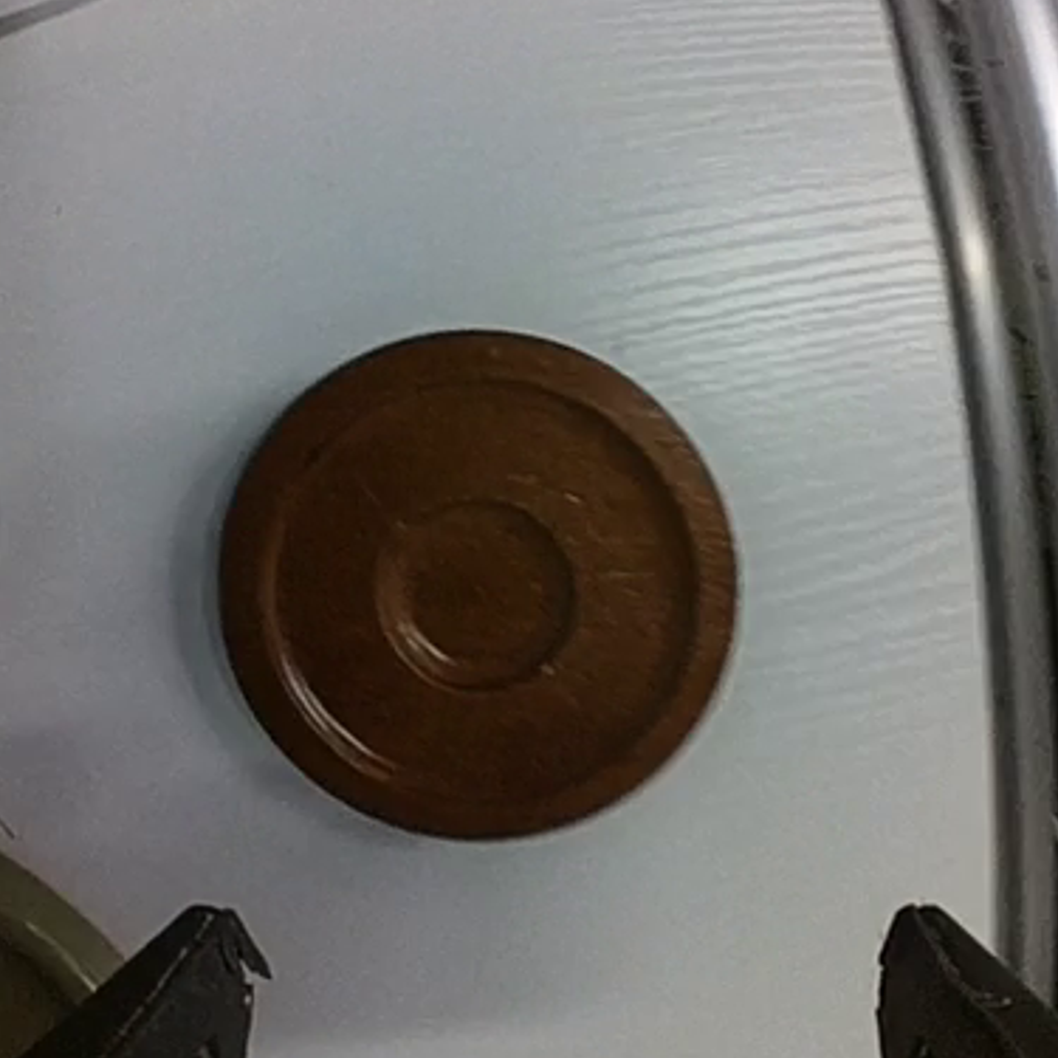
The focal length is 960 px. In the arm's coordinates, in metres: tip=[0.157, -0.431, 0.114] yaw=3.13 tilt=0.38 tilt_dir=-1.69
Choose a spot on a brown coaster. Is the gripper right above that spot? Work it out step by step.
Brown coaster: pixel (475, 582)
Spot straight below the gripper: (548, 688)
Gap right in the image: about -0.015 m
Gap up in the image: about 0.023 m
Image right, in the arm's axes = (cos(yaw), sin(yaw)) = (cos(3.13), sin(3.13)) = (-1.000, 0.012)
Image up, in the arm's axes = (-sin(yaw), cos(yaw)) = (-0.012, -1.000)
Move = gap right * image right + gap up * image up = -0.015 * (-1.000, 0.012) + 0.023 * (-0.012, -1.000) = (0.015, -0.023) m
Target = tip + move = (0.157, -0.431) + (0.015, -0.023) = (0.172, -0.454) m
Distance to move = sqrt(0.015^2 + (-0.023)^2) = 0.027 m
Lined up (within 0.02 m)? 0.027 >= 0.02, so no
